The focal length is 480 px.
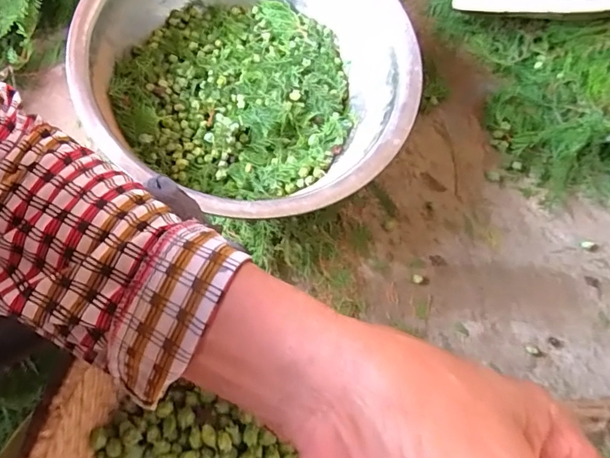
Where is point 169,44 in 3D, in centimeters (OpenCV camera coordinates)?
(-21.3, -29.0, 70.4)

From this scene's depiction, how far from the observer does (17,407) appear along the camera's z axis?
55.5 cm

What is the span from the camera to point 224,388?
199mm

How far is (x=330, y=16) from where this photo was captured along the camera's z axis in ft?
2.46

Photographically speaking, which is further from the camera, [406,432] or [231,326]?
[231,326]

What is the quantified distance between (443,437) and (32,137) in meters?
0.22

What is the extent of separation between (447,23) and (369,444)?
33.28 inches

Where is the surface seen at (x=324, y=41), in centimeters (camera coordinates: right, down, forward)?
(2.8, -29.9, 75.6)

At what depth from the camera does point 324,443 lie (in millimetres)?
180

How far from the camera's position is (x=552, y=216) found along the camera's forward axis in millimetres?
808

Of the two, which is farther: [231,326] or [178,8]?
[178,8]

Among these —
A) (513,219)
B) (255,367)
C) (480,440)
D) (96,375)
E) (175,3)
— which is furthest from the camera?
(513,219)

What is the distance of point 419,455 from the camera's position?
16.1 centimetres

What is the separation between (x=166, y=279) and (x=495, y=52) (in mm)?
825

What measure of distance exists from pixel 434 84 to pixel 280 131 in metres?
0.28

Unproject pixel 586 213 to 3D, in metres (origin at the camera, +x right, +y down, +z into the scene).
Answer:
(0.395, -0.033, 0.820)

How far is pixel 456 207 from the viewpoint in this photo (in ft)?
2.58

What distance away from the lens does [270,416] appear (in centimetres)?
19.0

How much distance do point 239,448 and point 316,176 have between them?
365mm

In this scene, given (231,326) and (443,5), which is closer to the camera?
(231,326)

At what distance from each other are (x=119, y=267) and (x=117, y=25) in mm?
560

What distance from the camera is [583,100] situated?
2.759ft

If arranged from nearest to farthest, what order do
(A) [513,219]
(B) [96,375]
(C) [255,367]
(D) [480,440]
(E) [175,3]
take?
(D) [480,440] < (C) [255,367] < (B) [96,375] < (E) [175,3] < (A) [513,219]
